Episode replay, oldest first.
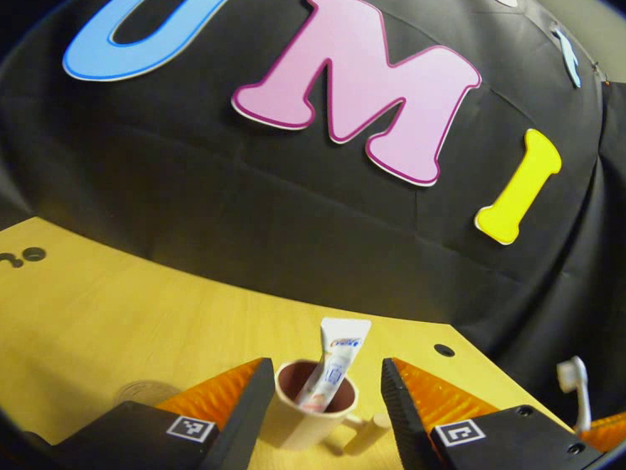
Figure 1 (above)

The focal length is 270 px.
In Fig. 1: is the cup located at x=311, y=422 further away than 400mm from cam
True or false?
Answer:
False
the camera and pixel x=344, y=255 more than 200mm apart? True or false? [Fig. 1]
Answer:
True
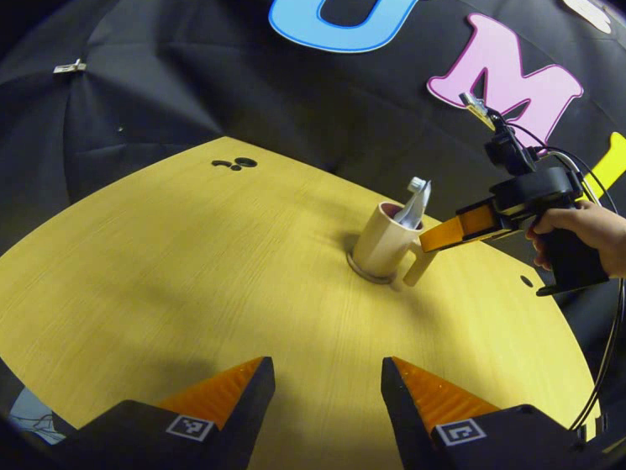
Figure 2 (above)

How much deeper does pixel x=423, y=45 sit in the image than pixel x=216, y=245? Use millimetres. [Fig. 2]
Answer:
54mm
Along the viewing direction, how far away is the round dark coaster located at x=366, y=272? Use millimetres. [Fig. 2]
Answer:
396mm
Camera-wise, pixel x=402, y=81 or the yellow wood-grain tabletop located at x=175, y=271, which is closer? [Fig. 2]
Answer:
The yellow wood-grain tabletop located at x=175, y=271
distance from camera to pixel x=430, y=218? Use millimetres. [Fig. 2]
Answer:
714mm
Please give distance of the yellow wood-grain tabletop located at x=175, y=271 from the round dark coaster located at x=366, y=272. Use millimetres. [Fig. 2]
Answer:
268mm
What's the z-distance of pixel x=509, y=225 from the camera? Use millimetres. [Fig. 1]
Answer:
505mm
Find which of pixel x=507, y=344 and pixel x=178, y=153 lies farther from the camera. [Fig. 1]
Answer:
Pixel x=507, y=344
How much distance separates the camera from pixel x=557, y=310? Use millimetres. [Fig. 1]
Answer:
557mm
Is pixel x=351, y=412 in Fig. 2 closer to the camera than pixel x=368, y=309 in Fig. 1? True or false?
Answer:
True
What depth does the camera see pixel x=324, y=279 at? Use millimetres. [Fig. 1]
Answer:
512mm
